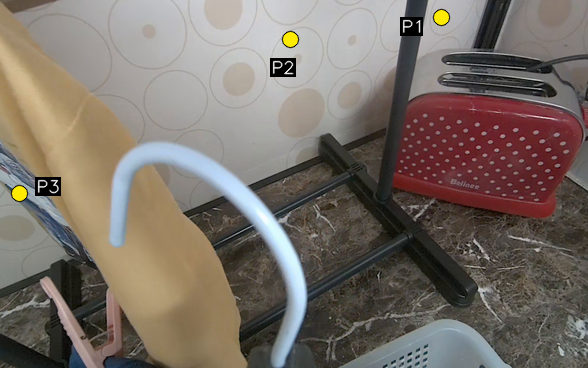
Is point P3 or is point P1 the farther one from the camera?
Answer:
Point P1.
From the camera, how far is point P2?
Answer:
55 centimeters.
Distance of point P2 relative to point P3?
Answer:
43 centimeters.
